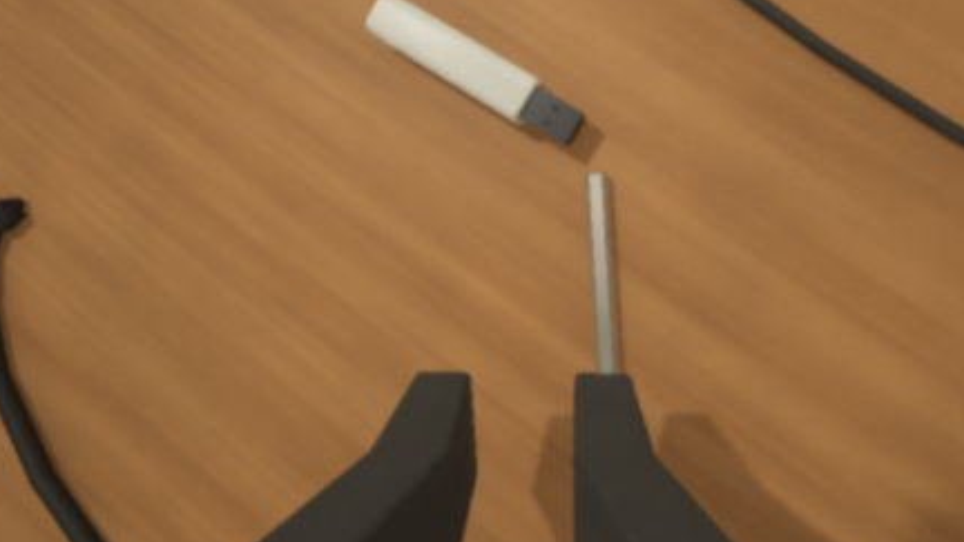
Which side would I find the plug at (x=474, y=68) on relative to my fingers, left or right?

left

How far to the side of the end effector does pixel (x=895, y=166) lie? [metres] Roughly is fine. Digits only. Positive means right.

0.07

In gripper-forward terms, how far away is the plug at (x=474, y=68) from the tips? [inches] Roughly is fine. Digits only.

2

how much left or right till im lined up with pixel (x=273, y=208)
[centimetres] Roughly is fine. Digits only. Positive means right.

-7

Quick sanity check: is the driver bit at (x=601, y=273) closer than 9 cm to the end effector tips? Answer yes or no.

yes

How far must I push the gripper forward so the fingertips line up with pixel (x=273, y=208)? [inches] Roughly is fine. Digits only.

2

